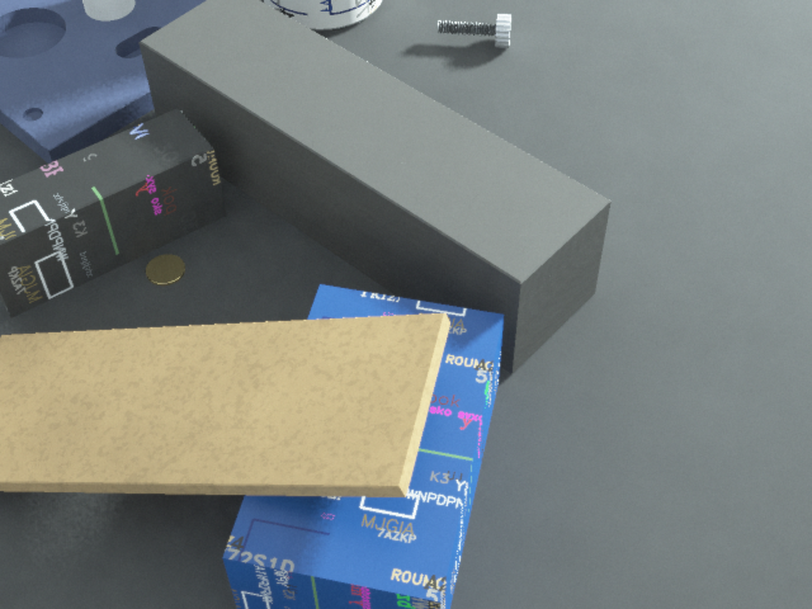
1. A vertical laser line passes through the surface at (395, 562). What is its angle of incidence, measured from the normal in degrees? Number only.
0
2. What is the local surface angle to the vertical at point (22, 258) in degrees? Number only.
0
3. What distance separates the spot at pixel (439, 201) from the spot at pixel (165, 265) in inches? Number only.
5.9
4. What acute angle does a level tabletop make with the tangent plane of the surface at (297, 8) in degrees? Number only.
90
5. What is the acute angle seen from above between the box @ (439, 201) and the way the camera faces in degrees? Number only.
47
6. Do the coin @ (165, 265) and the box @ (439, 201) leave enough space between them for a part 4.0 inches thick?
no
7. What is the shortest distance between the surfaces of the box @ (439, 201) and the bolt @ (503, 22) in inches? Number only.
3.8
